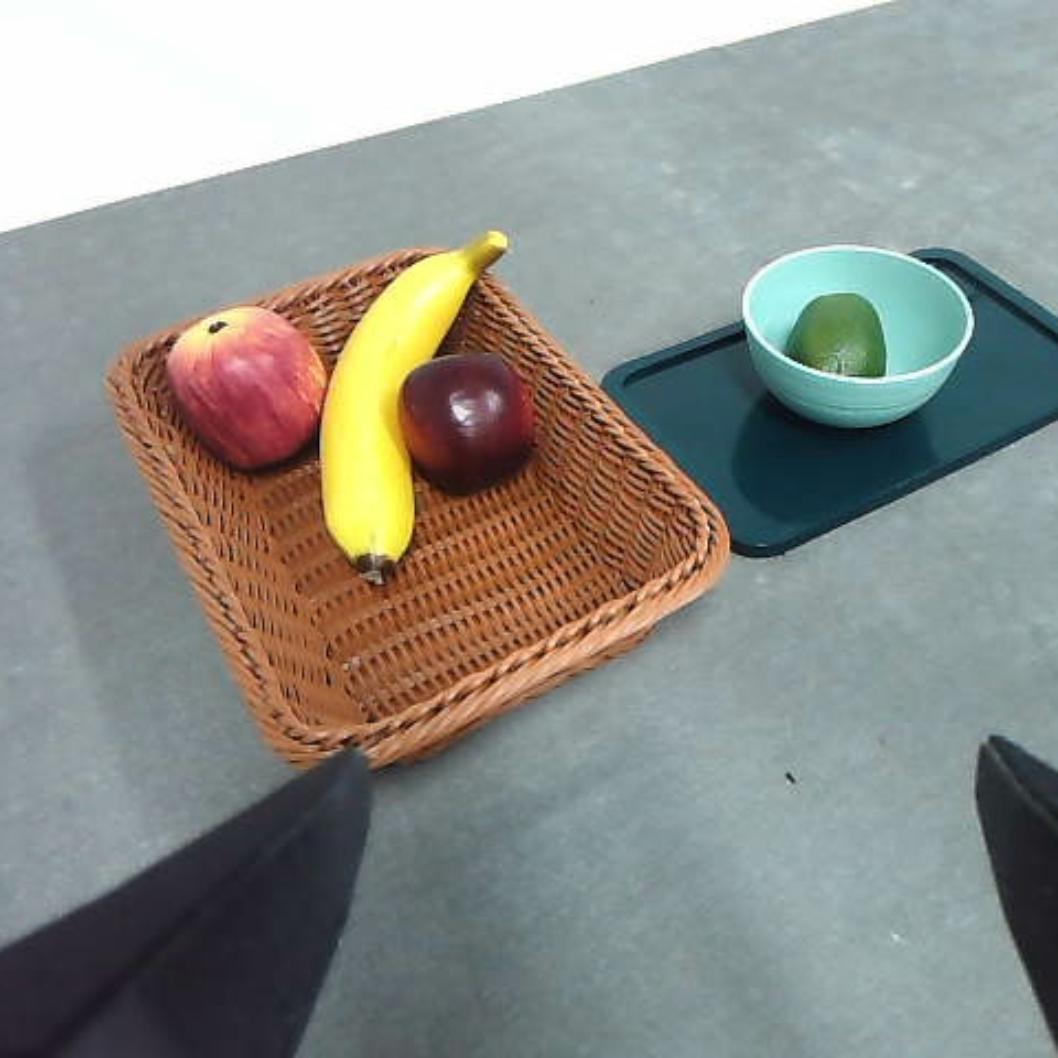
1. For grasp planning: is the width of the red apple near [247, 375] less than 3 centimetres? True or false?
False
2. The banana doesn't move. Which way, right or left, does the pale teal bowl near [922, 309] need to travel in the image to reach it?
left
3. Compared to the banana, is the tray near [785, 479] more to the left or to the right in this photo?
right
